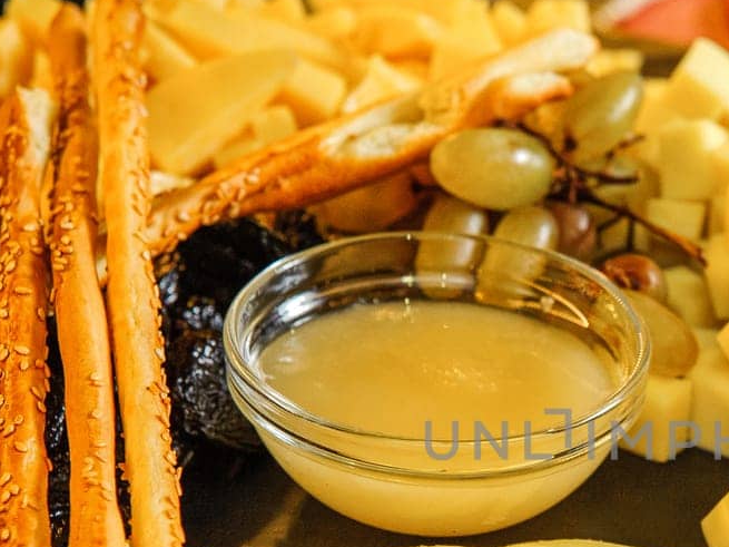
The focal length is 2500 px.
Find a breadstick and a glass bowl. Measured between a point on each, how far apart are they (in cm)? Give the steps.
Breadstick: at (143, 362), depth ≈ 50.9 cm
Glass bowl: at (424, 460), depth ≈ 52.4 cm
Gap across the image ≈ 5.9 cm
Depth gap = 52.4 - 50.9 = 1.5 cm
Total distance = √(gap across the image² + depth gap²) = √(5.9² + 1.5²) = 6.1 cm
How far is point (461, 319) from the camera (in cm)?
58.0
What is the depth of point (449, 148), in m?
0.58
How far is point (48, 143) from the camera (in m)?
0.57
